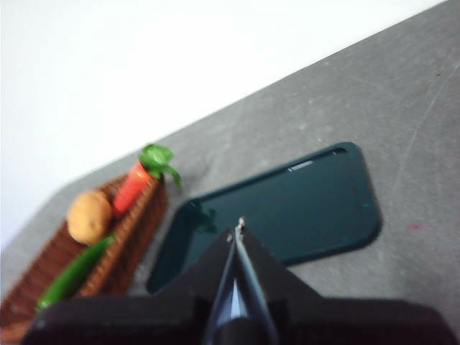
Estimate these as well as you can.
Q: What left/right and up/down correction puts the wicker basket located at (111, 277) dead ahead of the jaws (centimeters)?
A: 13.9 centimetres left, 16.9 centimetres down
Q: Along the approach direction, how far is the wicker basket past the fingertips (centimeters)?
A: About 19.2 centimetres
